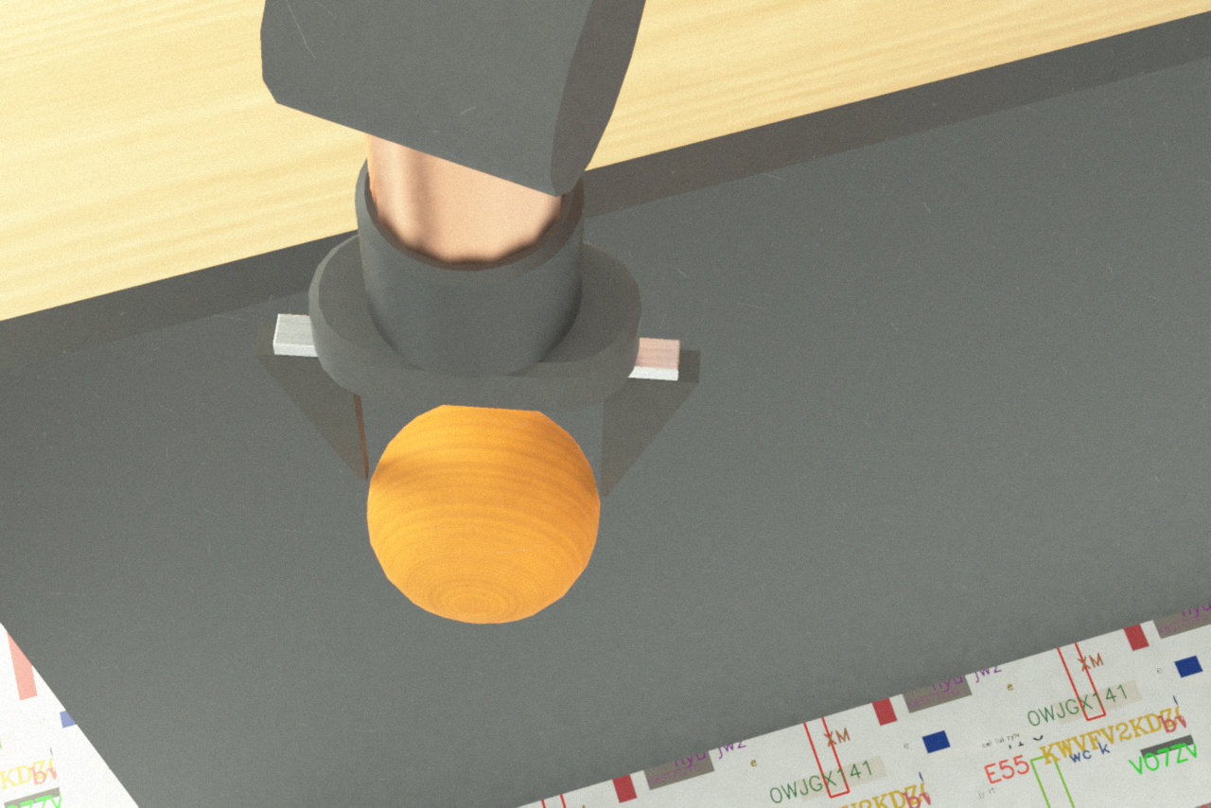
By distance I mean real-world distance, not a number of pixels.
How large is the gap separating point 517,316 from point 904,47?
0.455m

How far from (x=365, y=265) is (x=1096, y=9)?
0.524 m

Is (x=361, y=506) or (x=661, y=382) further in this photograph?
(x=361, y=506)

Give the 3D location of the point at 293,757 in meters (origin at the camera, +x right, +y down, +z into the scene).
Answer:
(-0.183, 0.208, 1.256)

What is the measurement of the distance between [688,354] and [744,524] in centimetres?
46.0

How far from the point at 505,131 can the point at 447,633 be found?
651mm

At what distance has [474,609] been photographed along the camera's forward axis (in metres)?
0.736

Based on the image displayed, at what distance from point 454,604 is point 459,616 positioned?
0.037 ft

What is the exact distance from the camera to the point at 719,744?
1516mm

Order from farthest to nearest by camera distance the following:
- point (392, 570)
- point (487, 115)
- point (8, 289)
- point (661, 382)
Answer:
point (8, 289) → point (392, 570) → point (661, 382) → point (487, 115)

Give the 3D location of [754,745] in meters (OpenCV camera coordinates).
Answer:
(0.106, 0.244, 1.526)

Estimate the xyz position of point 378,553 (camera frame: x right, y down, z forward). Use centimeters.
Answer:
(-7.9, 5.2, 74.2)

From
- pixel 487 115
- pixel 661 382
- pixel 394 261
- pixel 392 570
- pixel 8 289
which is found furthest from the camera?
pixel 8 289

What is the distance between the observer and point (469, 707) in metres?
1.271

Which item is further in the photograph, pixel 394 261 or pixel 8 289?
pixel 8 289

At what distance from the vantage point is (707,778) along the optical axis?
1515mm

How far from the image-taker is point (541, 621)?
3.849ft

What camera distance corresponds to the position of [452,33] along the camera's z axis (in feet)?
1.697

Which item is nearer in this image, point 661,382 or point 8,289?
point 661,382

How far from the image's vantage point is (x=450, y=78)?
52.2 cm

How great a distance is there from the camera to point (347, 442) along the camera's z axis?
2.376 feet

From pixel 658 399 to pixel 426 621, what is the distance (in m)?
0.461

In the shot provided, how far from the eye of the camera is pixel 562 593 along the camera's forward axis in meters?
0.749
